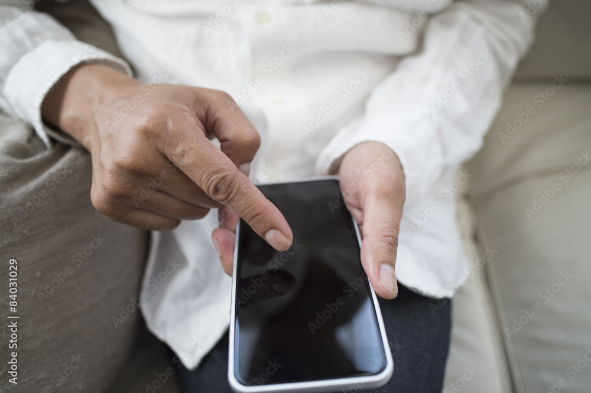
Camera distance of the black phone screen? A rough figure will do.
=> 21 centimetres.
How much larger is the depth of the spot at pixel (330, 87) than that of the spot at pixel (68, 108)? A rough figure will do.
=> 5 centimetres.
What is the distance between the camera and the spot at pixel (22, 193)? A rough figure will do.
=> 22 centimetres.
What's the depth to the spot at pixel (124, 291)? A rough figure will do.
=> 27 centimetres.
